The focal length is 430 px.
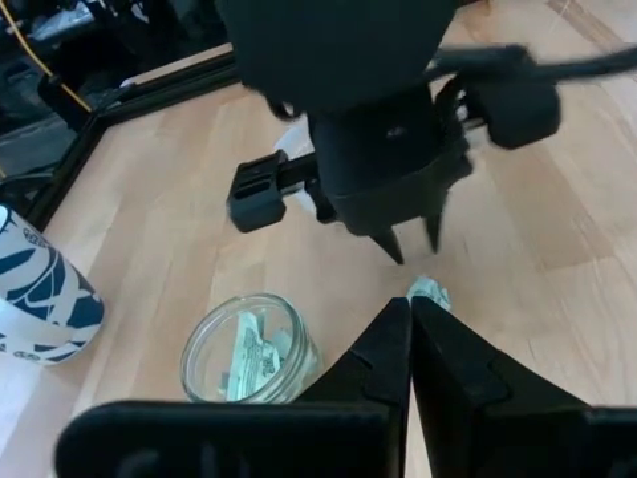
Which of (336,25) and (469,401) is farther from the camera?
(336,25)

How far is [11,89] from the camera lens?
2.972m

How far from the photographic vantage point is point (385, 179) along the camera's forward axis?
0.170m

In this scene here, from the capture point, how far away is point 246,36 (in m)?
0.122

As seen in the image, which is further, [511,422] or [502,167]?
[502,167]

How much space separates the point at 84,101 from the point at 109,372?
1857 mm

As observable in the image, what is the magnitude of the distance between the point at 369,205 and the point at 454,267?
0.122m

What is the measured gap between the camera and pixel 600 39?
0.386 metres

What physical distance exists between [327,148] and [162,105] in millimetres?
535

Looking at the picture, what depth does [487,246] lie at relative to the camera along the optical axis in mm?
276

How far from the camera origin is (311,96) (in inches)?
5.29

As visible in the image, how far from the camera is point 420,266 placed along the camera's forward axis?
0.286 m

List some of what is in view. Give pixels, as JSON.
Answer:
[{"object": "glass cup", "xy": [248, 351]}]

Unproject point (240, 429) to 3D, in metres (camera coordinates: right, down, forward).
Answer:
(-0.006, 0.016, 0.037)

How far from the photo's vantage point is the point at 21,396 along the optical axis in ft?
1.115

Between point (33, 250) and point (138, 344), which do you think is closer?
point (33, 250)

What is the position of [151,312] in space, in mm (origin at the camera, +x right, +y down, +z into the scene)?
(-130, 58, 352)

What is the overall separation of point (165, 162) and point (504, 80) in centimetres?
43.1
